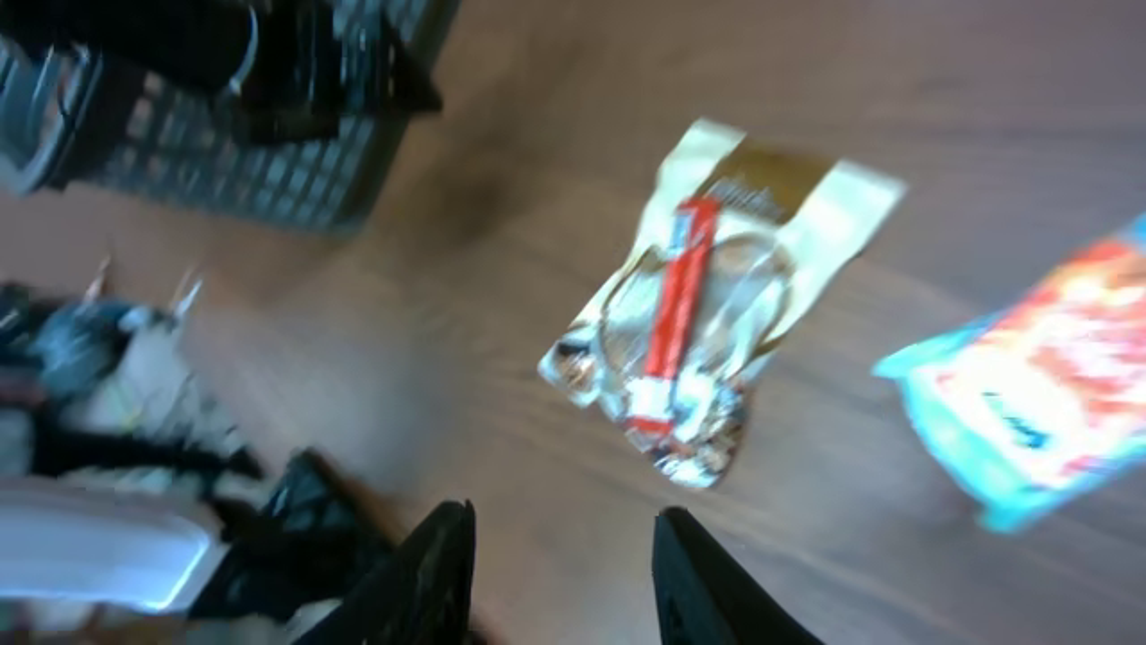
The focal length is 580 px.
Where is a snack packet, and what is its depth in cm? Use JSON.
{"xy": [1057, 375], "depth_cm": 19.5}
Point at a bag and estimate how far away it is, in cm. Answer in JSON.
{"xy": [706, 294], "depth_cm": 38.1}
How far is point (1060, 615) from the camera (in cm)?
27.5
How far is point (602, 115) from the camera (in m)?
0.500
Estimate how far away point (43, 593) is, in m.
0.347
